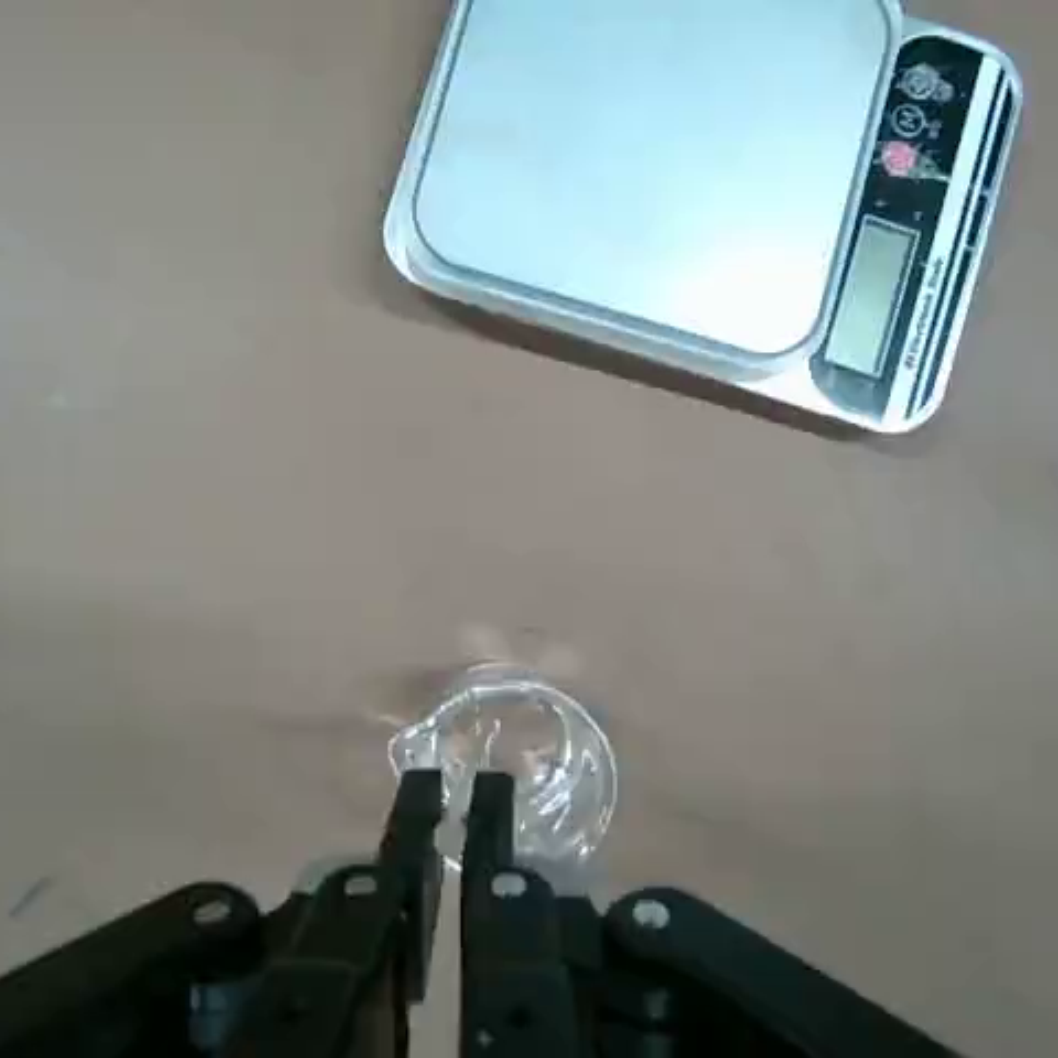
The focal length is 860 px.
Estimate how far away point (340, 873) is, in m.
0.109
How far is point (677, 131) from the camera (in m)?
0.279
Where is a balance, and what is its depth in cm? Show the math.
Pixel: (655, 177)
Edge pixels: (431, 74), (984, 247)
Size in the image = sqrt((984 - 431)^2 + (247 - 74)^2) = 579 px
Physical size: about 20.0 cm
Distance = focal length * physical size / size in the image = 860 * 20.0 / 579 = 29.7 cm
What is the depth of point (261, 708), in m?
0.300
